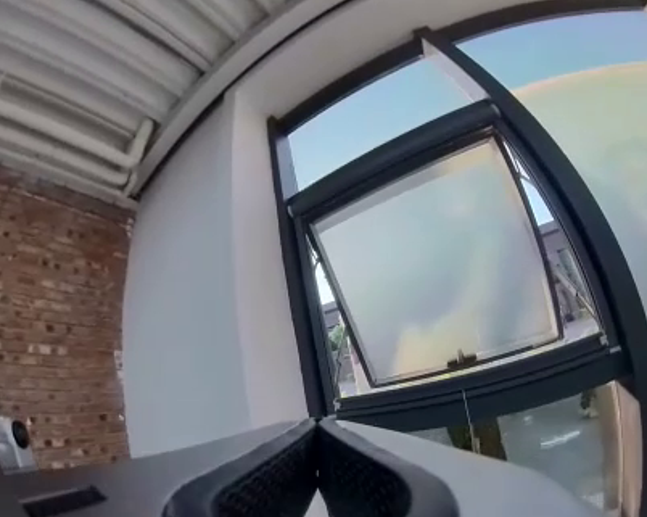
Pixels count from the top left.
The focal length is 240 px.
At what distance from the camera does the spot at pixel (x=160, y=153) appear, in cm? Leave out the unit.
136.4

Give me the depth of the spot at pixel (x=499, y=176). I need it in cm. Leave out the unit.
76.6

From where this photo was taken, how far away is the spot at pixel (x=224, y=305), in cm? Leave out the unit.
64.6

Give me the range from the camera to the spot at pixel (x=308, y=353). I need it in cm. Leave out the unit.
74.1

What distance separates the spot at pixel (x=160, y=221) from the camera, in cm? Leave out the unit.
115.3

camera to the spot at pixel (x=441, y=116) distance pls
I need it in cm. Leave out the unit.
75.6

